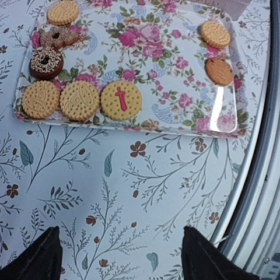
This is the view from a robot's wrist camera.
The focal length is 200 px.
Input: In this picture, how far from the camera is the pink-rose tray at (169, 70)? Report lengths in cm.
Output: 24.0
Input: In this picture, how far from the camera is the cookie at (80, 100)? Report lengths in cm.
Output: 22.1
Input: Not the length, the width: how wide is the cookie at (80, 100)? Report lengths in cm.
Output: 4.7
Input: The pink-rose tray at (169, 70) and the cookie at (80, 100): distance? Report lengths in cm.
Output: 11.8
